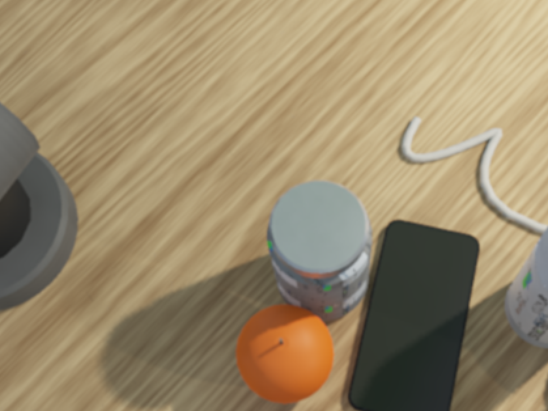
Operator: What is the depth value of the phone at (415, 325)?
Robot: 24.9 inches
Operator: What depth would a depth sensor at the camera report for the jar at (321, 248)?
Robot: 21.5 inches
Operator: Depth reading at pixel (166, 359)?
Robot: 25.4 inches
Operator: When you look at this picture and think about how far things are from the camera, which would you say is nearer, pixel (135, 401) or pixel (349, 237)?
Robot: pixel (349, 237)
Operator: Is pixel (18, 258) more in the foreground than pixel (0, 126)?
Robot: no
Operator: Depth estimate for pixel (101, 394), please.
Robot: 25.2 inches
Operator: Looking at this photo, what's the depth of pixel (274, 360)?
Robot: 22.7 inches
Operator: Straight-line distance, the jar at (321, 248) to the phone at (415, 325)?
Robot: 5.1 inches
